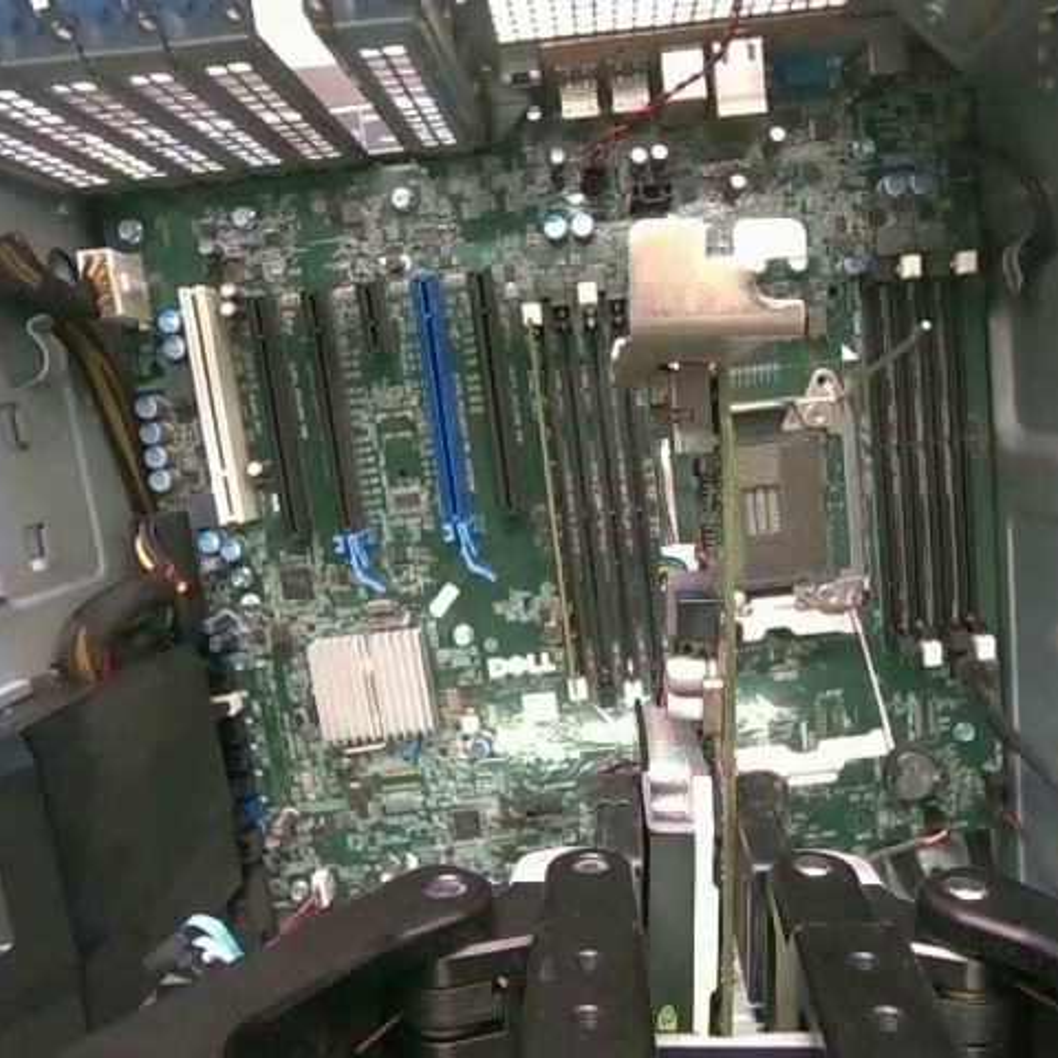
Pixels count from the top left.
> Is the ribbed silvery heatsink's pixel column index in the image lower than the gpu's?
yes
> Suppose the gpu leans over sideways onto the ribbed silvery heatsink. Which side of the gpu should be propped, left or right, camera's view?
left
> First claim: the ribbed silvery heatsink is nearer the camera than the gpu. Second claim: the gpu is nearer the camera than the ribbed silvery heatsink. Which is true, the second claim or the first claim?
the second claim
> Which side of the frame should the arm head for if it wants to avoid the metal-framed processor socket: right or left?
left
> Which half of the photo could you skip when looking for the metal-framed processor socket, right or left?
left
